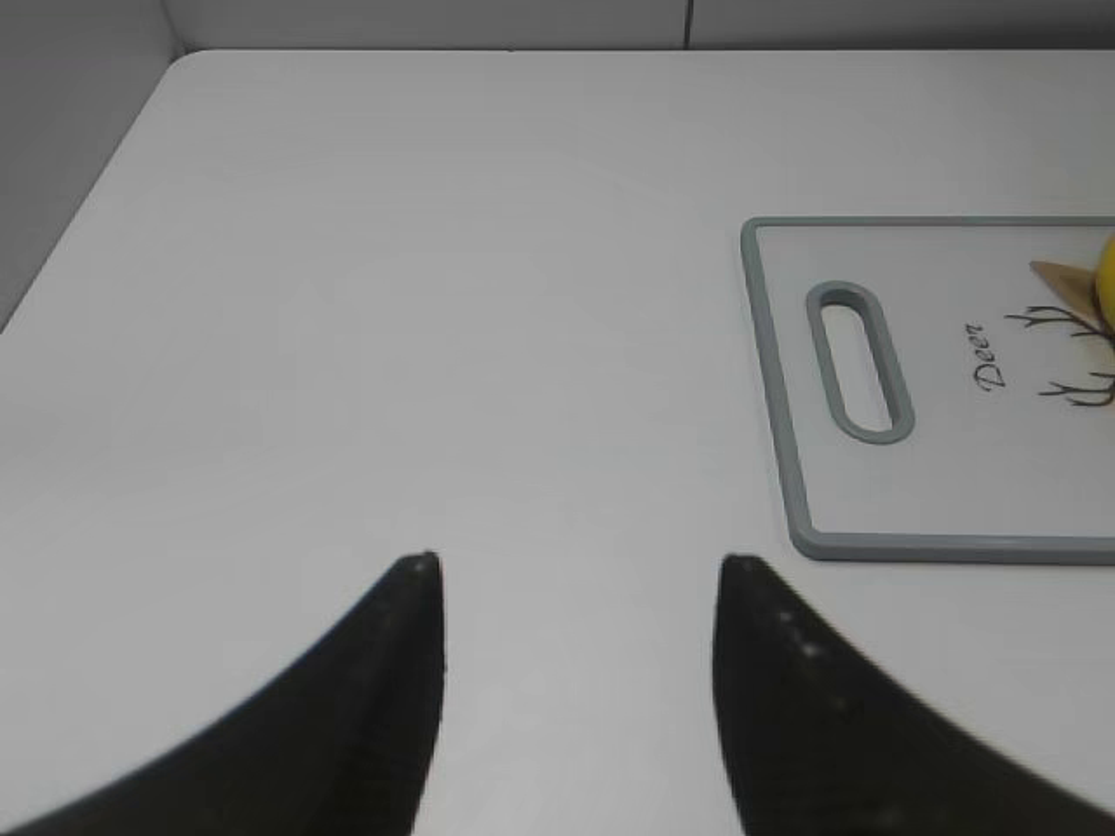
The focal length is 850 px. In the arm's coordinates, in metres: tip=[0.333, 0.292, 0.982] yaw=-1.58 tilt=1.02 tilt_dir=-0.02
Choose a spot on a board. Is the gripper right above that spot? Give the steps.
Board: at (941, 505)
Spot straight below the gripper: below the image
Gap right in the image ≈ 0.173 m
Gap up in the image ≈ 0.153 m
Image right, in the arm's axes = (cos(yaw), sin(yaw)) = (cos(-1.58), sin(-1.58)) = (-0.009, -1.000)
Image up, in the arm's axes = (-sin(yaw), cos(yaw)) = (1.000, -0.009)
Move = gap right · image right + gap up · image up = 0.173 · (-0.009, -1.000) + 0.153 · (1.000, -0.009) = (0.151, -0.174) m
Goal = tip + move = (0.333, 0.292) + (0.151, -0.174) = (0.484, 0.118) m
Distance to move = √(0.151² + (-0.174)²) = 0.230 m
Lined up (within 0.02 m)? 0.230 ≥ 0.02, so no
